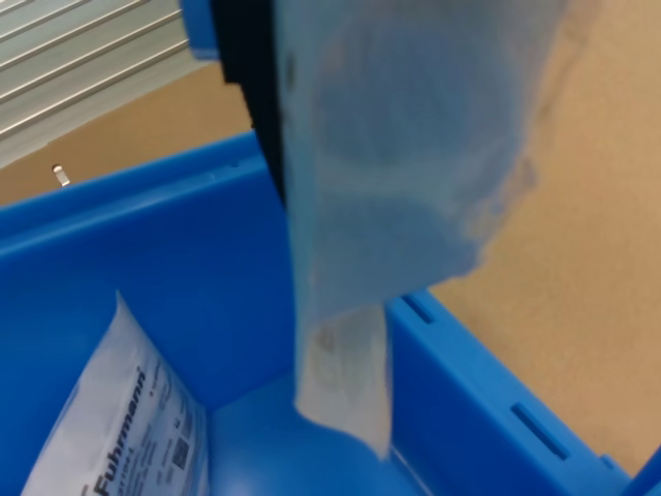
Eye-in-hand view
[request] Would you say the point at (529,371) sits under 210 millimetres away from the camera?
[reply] No.
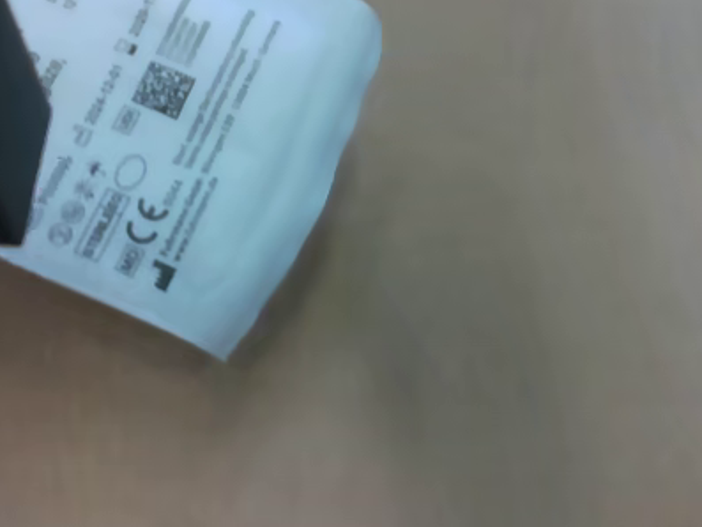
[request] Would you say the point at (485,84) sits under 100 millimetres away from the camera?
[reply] No.
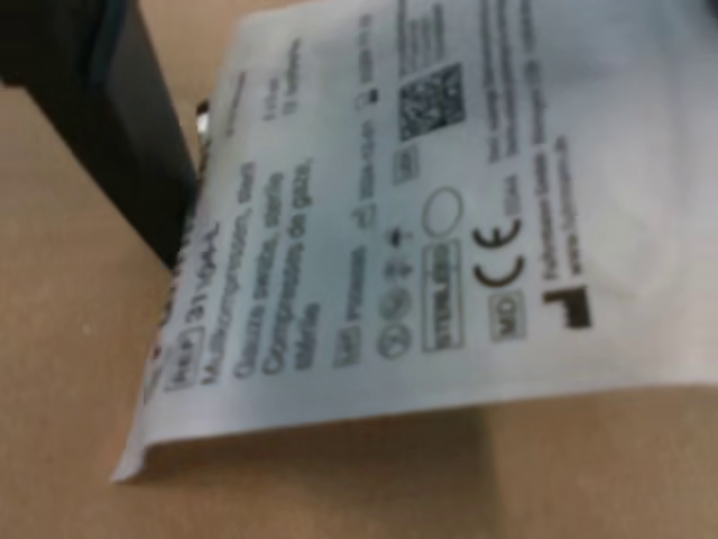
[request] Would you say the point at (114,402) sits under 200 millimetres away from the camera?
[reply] Yes.
